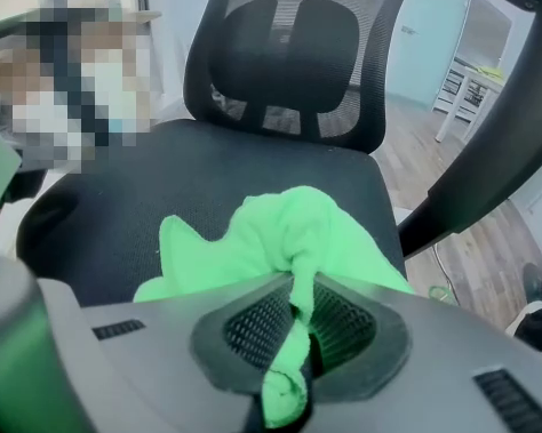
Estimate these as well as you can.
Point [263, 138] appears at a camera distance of 30.8 centimetres.
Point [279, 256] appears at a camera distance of 11.8 centimetres.
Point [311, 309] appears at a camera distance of 10.7 centimetres.
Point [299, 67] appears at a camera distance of 25.5 centimetres.
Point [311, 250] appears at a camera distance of 11.0 centimetres.
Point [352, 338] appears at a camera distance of 7.2 centimetres.
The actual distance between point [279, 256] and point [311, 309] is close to 4.1 centimetres.
